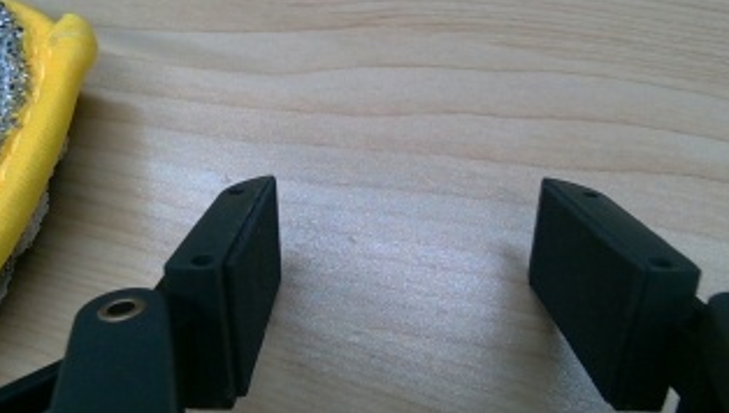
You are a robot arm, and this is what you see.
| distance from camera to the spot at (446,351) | 103 mm |
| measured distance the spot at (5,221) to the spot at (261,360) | 53 mm |
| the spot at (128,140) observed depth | 126 mm |
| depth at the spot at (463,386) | 100 mm |
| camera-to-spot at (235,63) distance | 138 mm |
